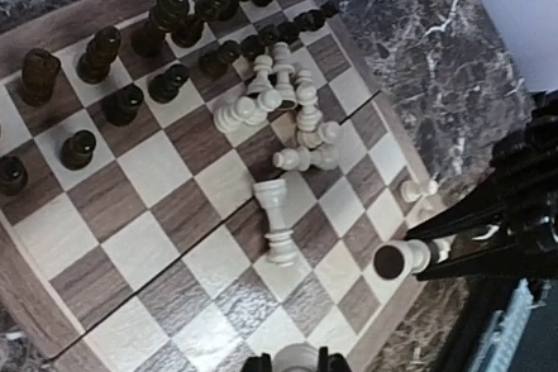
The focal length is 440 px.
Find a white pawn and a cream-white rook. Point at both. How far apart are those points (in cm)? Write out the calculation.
White pawn: pixel (229, 115), depth: about 23.1 cm
Cream-white rook: pixel (268, 191), depth: about 23.2 cm
Offset across the image: about 4.6 cm
Depth offset = 23.2 - 23.1 = 0.1 cm
Straight-line distance = sqrt(offset across the image^2 + depth offset^2) = sqrt(4.6^2 + 0.1^2) = 4.6 cm
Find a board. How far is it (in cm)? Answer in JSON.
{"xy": [125, 261], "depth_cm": 19.3}
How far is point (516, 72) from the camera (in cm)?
58.3
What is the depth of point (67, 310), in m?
0.17
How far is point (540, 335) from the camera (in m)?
0.46
